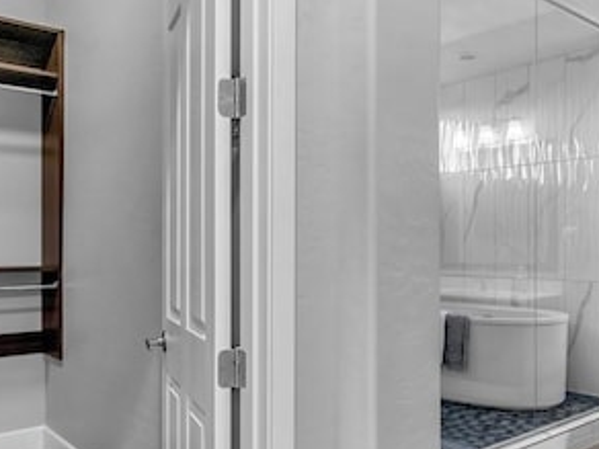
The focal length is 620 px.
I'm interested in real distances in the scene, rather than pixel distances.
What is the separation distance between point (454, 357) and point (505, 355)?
1.17 feet

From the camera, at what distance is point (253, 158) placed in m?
1.37

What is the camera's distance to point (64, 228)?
335 centimetres

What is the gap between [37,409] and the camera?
3.58 metres

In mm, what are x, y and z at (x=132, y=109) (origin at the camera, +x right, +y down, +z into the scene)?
(-631, -439, 2600)

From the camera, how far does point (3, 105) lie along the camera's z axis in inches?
142

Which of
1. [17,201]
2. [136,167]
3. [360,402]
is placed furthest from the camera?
[17,201]

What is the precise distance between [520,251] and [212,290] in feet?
9.53

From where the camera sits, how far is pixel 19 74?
3372 millimetres

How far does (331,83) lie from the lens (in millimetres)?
1449

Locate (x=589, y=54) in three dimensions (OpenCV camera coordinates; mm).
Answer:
(1814, -1063, 3725)

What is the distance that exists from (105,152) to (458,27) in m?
2.10

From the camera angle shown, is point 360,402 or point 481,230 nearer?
point 360,402

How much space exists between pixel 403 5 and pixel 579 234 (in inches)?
110

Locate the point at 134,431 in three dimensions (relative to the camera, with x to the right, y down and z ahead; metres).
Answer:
(-0.63, 0.81, 2.49)

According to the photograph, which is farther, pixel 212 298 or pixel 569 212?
pixel 569 212

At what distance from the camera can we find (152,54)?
96.8 inches

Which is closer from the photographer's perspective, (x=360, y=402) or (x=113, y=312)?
(x=360, y=402)

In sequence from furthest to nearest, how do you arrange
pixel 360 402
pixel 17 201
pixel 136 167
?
1. pixel 17 201
2. pixel 136 167
3. pixel 360 402

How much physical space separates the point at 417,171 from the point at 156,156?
4.06 ft

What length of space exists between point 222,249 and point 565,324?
3073mm

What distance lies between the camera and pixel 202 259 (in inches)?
60.3

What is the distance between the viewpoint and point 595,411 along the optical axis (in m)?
3.52
